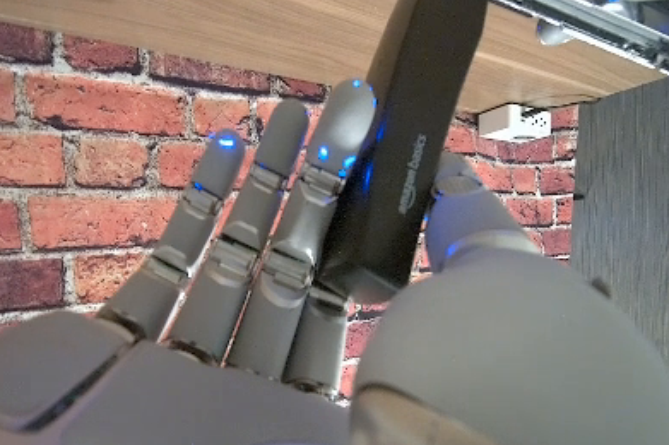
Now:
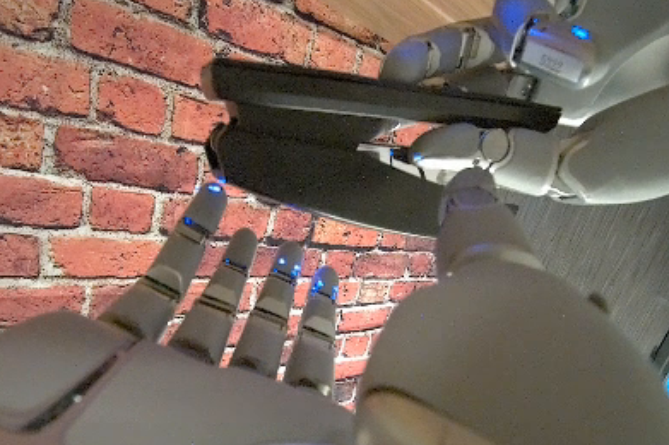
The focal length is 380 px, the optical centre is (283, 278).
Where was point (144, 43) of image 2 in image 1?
hidden
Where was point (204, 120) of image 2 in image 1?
hidden
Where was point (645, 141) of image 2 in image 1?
out of view
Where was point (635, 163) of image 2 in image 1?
out of view
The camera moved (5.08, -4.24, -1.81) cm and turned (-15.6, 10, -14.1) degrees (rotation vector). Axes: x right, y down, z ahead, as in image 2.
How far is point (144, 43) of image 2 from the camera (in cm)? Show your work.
Match in image 1: hidden, so can't triangulate
Estimated depth ≈ 49.1 cm
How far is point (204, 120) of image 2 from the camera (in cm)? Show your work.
Match in image 1: hidden, so can't triangulate
Estimated depth ≈ 56.5 cm
